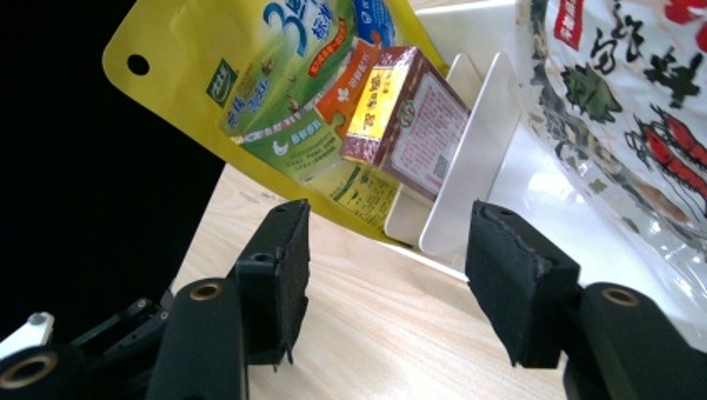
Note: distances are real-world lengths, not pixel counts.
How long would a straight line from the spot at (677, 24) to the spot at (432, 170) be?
113 millimeters
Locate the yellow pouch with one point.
(274, 92)
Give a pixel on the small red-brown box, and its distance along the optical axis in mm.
(409, 117), 170 millimeters
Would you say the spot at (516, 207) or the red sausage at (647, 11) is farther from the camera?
no red sausage in this image
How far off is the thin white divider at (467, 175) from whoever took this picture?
223 millimeters
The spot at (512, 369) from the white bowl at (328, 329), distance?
not visible
